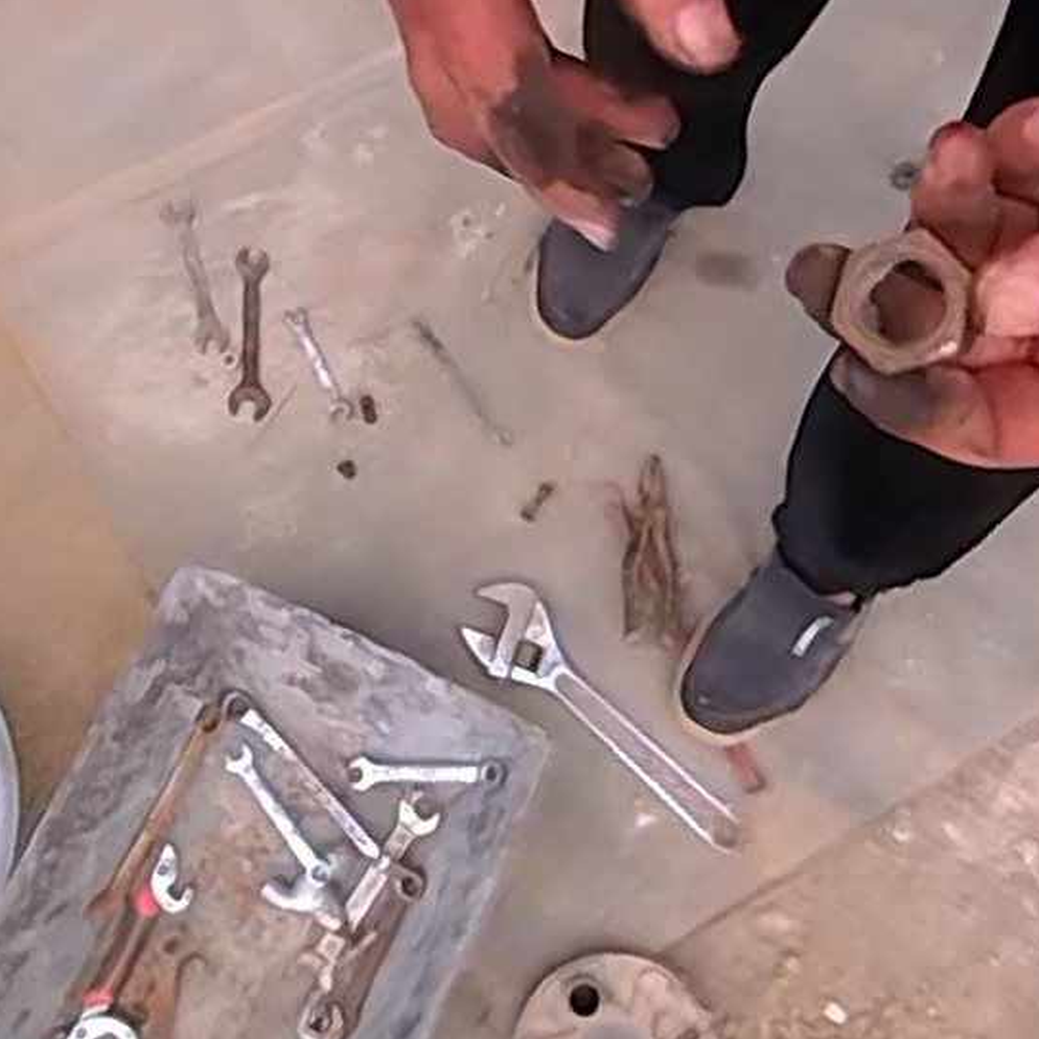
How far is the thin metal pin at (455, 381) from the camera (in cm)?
110.1
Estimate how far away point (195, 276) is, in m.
1.127
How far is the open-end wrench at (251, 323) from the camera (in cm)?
111.3
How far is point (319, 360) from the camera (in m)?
1.095
